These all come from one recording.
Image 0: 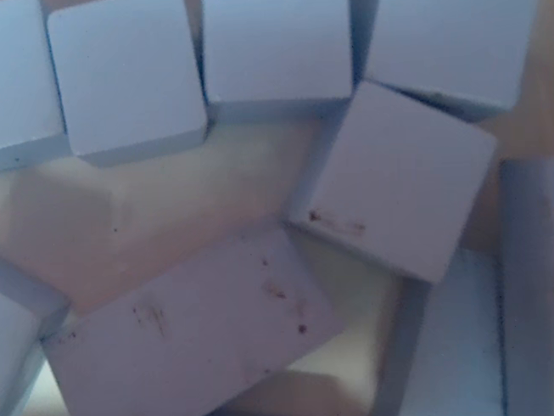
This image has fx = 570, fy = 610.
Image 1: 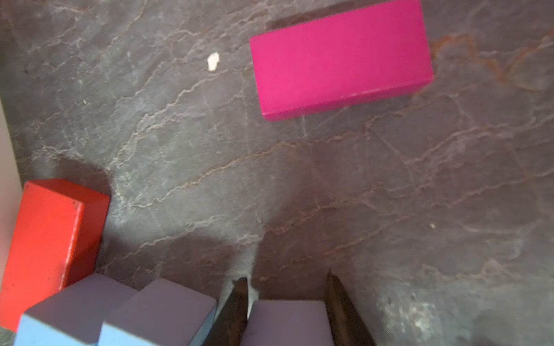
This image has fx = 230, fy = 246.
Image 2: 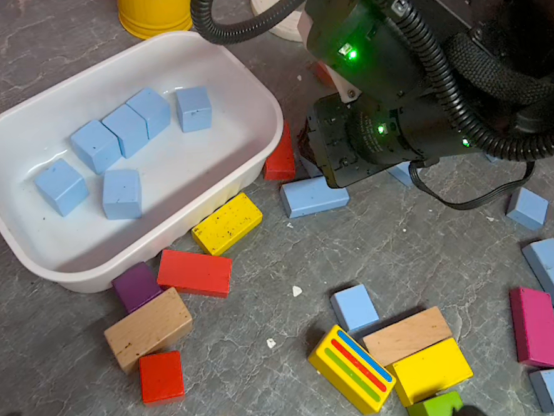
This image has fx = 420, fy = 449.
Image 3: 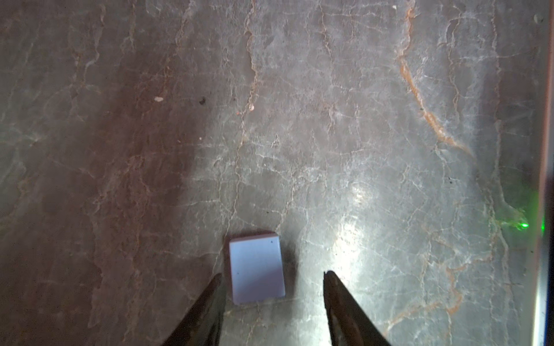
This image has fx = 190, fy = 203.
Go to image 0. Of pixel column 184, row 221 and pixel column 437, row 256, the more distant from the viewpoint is pixel column 184, row 221.
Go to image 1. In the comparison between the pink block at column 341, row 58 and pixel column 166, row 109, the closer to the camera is the pink block at column 341, row 58.
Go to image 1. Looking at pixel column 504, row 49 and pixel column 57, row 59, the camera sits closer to pixel column 504, row 49.
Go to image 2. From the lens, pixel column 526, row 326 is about 383 mm away.
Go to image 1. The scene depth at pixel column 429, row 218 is 92 mm.
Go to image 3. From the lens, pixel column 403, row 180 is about 135 mm away.
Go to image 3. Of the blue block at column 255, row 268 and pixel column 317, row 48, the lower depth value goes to the blue block at column 255, row 268.
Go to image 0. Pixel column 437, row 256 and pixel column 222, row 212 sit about 51 mm from each other.
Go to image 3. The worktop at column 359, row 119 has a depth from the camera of 140 mm.
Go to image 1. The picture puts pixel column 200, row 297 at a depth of 107 mm.
